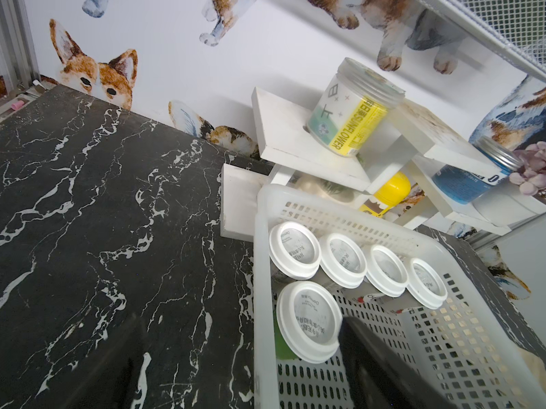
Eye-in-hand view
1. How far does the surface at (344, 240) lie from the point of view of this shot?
33.9 centimeters
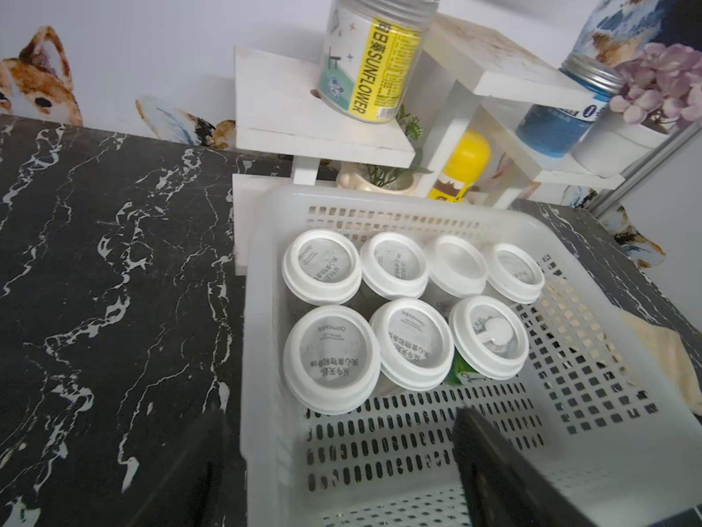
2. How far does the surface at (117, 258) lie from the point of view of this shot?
29.2 centimeters
